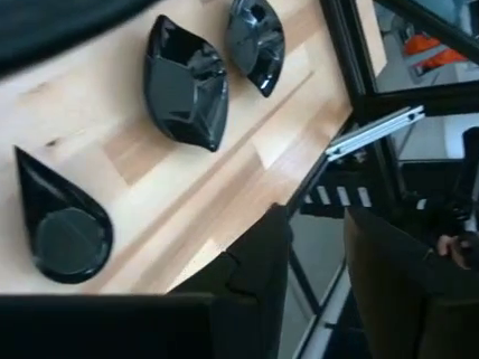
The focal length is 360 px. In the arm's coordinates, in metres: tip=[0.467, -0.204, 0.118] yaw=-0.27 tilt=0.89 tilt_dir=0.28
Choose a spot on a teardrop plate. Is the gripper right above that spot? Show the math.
Teardrop plate: at (58, 219)
Spot straight below the gripper: (97, 204)
Gap right in the image ≈ -0.023 m
Gap up in the image ≈ -0.007 m
Image right, in the arm's axes = (cos(yaw), sin(yaw)) = (cos(-0.27), sin(-0.27)) = (0.964, -0.267)
Image up, in the arm's axes = (-sin(yaw), cos(yaw)) = (0.267, 0.964)
Move = gap right × image right + gap up × image up = -0.023 × (0.964, -0.267) + (-0.007) × (0.267, 0.964) = (-0.024, -0.001) m
Goal = tip + move = (0.467, -0.204) + (-0.024, -0.001) = (0.443, -0.205) m
Distance to move = √((-0.024)² + (-0.001)²) = 0.024 m
Lined up (within 0.02 m)? 0.024 ≥ 0.02, so no
